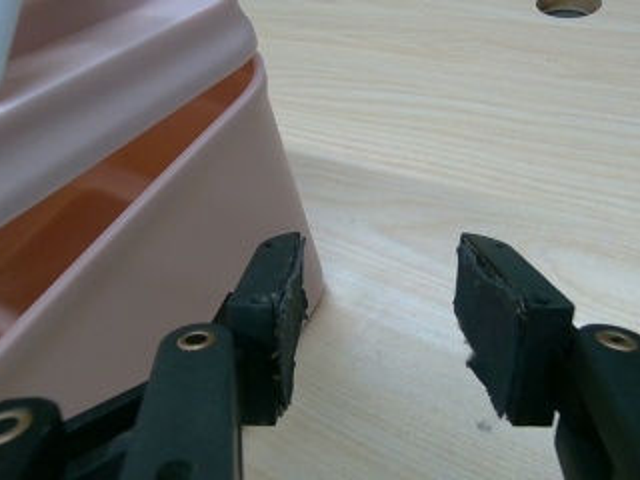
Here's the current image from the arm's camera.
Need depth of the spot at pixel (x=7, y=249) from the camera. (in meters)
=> about 0.290 meters
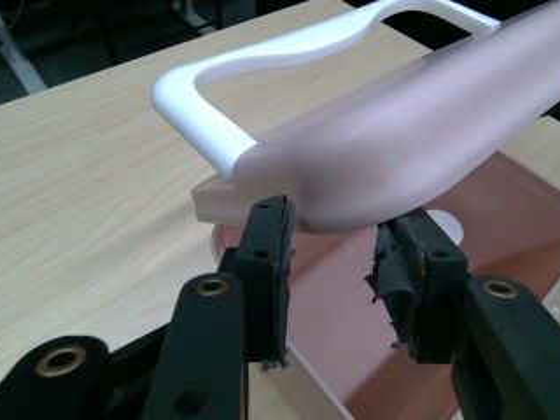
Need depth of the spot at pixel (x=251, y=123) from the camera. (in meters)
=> about 0.476 meters
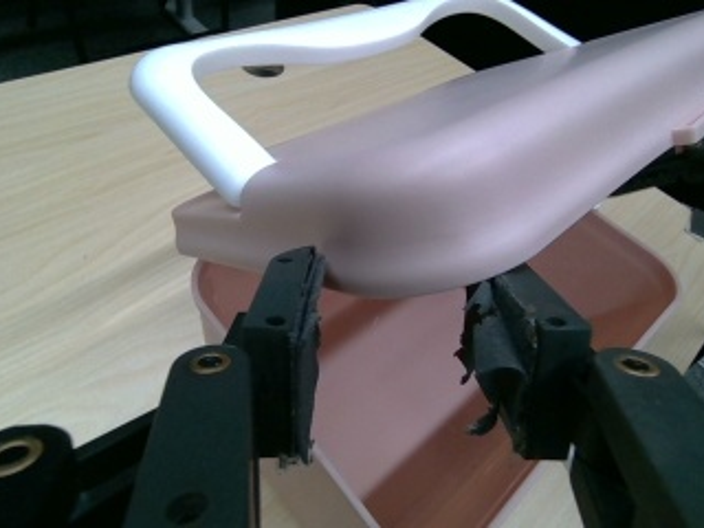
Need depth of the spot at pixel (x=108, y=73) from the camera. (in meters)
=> about 0.499 meters
